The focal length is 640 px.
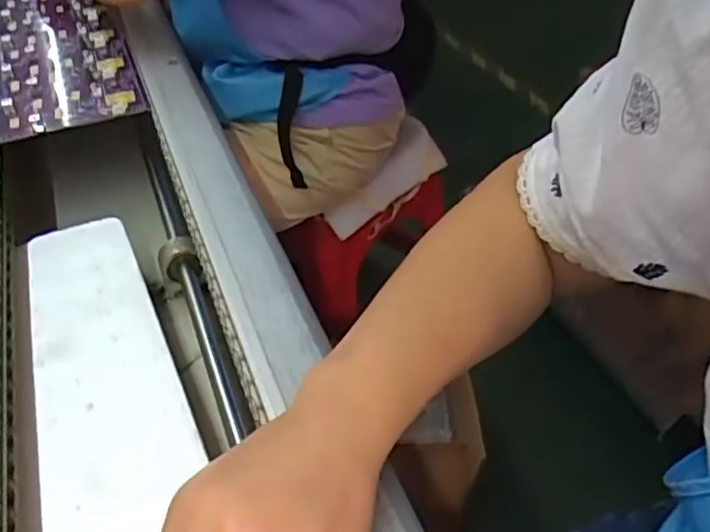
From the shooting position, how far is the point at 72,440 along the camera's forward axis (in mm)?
399

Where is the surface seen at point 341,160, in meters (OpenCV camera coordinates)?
(-0.020, -0.145, 0.888)

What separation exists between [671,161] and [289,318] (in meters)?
0.222

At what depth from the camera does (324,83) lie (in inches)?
32.99

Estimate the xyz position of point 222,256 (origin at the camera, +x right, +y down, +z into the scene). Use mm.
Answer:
(-92, -6, 437)

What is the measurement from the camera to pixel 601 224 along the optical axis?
300 millimetres

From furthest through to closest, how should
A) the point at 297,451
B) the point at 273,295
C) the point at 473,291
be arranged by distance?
the point at 273,295, the point at 473,291, the point at 297,451

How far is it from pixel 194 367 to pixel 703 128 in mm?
390

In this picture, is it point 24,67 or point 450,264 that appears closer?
point 450,264

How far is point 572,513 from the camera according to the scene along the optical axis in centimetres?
118.5

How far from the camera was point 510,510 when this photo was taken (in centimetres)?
120.0

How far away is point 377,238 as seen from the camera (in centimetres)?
109.2

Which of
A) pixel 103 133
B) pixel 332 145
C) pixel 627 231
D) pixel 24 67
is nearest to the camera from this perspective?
pixel 627 231

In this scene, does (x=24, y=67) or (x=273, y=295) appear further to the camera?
(x=24, y=67)

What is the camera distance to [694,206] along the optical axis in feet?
0.903

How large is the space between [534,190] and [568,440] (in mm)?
921

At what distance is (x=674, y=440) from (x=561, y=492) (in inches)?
8.34

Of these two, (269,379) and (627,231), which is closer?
(627,231)

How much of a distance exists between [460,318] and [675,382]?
0.895m

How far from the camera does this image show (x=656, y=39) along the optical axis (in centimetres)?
26.2

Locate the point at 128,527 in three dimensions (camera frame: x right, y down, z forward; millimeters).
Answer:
(-129, 149, 355)

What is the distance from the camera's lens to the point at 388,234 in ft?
3.580

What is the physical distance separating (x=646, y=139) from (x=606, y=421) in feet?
3.204
